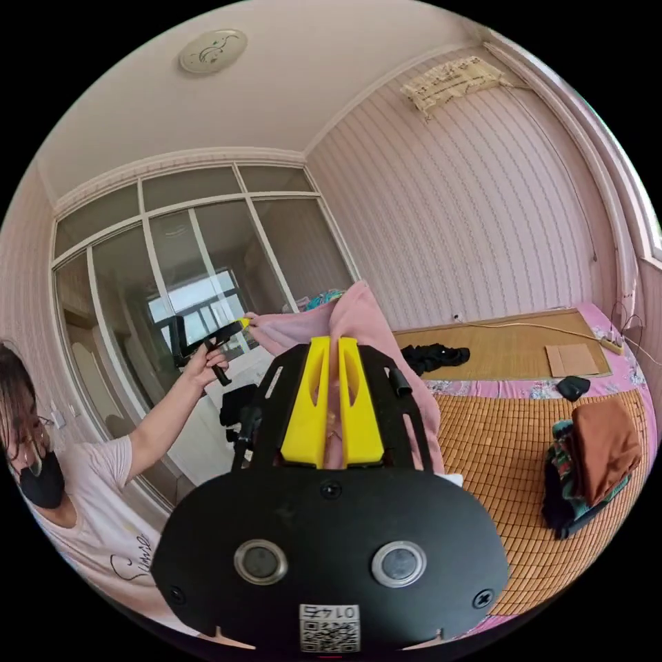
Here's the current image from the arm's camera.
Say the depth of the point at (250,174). 1.358 m from the camera.
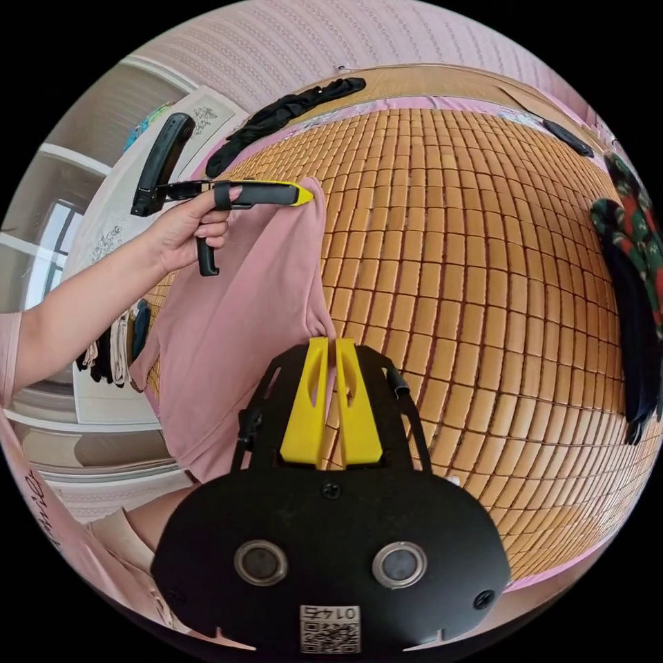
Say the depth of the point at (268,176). 0.345 m from the camera.
